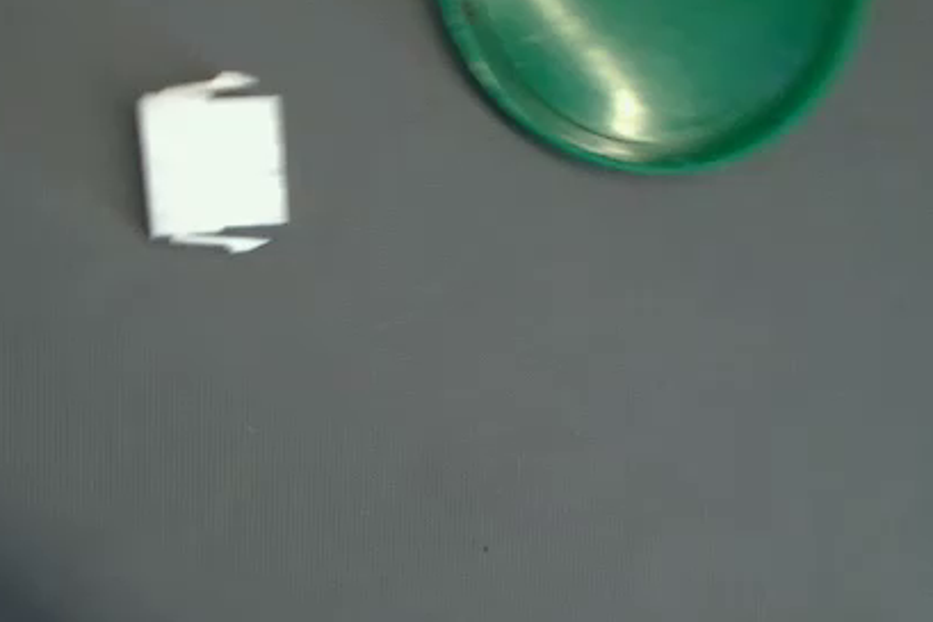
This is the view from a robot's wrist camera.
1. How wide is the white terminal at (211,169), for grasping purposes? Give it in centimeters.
2.5 centimeters
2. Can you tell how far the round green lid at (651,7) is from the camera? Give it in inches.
10.5 inches
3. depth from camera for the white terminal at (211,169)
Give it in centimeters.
24.4 centimeters
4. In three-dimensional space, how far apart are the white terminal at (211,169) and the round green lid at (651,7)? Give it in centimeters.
9.3 centimeters
